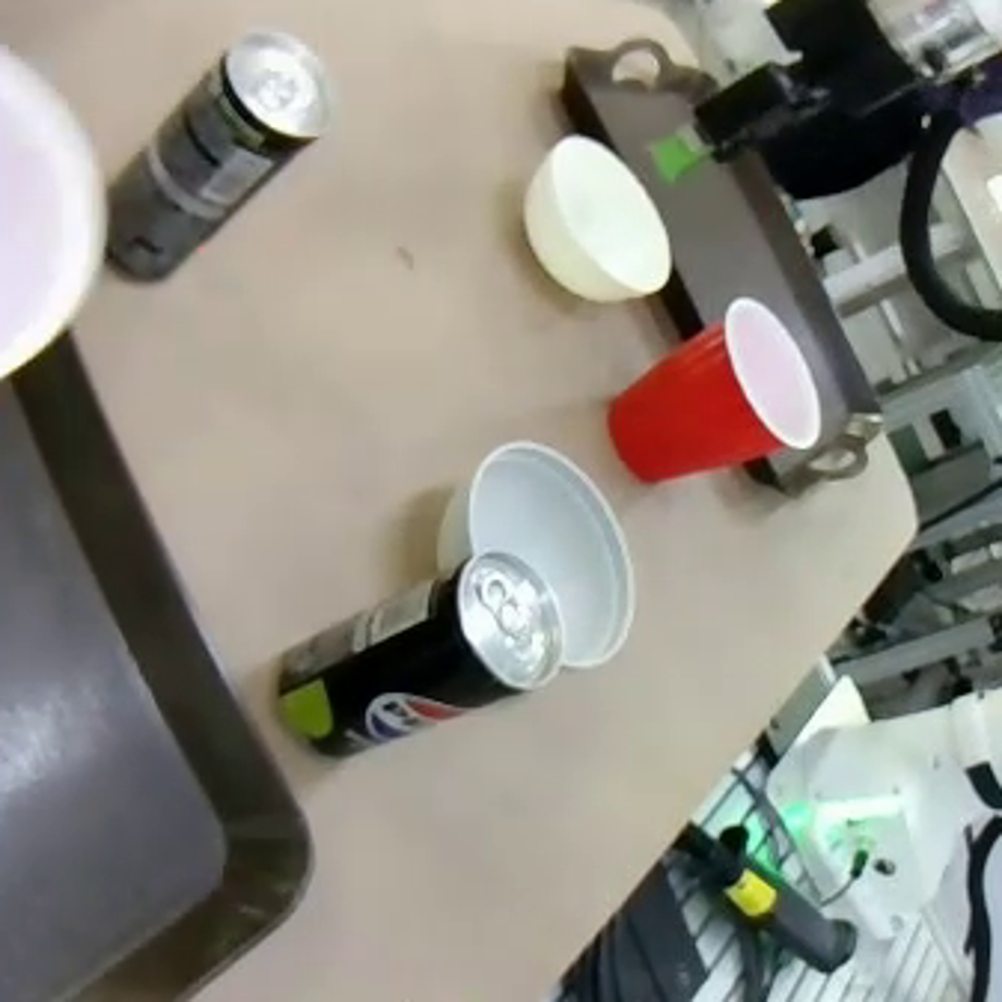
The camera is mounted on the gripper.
width (the red cup seen at x=729, y=399) = 80 mm
the can seen at x=254, y=111 distance from viewpoint = 339 mm
the red cup seen at x=729, y=399 maximum length = 127 mm
Distance (the red cup seen at x=729, y=399, the can seen at x=254, y=111) = 324 mm
viewer distance to the white bowl seen at x=593, y=221 = 646 mm
camera depth of the red cup seen at x=729, y=399 = 598 mm
